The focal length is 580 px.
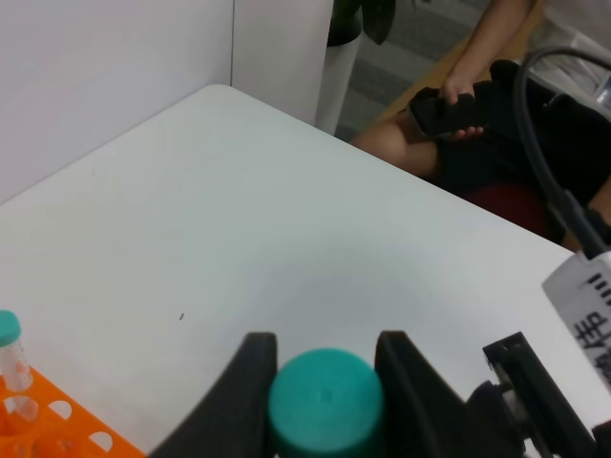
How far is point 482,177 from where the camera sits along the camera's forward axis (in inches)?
30.18

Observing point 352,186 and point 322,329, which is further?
point 352,186

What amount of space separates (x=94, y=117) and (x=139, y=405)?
26.5 cm

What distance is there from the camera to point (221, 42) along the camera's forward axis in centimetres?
63.3

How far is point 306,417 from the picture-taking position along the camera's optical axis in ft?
0.279

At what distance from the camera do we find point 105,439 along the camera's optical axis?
315mm

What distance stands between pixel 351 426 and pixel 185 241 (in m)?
0.381

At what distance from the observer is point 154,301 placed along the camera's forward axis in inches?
15.98

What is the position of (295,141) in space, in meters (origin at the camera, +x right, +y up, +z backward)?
(-0.009, 0.082, -0.577)

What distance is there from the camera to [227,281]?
0.431 meters

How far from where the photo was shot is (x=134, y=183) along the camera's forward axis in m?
0.489

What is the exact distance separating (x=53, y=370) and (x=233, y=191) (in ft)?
0.692

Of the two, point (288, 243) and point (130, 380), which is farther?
point (288, 243)

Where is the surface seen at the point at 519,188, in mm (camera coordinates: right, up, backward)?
(275, 46, -747)

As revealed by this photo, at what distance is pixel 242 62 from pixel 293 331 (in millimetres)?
402

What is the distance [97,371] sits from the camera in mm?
361
